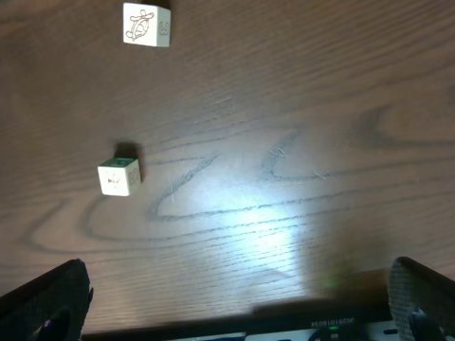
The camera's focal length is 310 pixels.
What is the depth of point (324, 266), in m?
0.325
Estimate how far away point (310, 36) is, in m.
0.252
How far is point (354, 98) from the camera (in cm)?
26.1
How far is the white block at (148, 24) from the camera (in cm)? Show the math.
True size ≈ 3.8 cm
Edge pixels: (123, 24), (170, 24)
Size in pixels = 170 − 123 = 47 px
Distance from the camera = focal length × true size / size in pixels = 310 × 3.8 / 47 = 25.1 cm
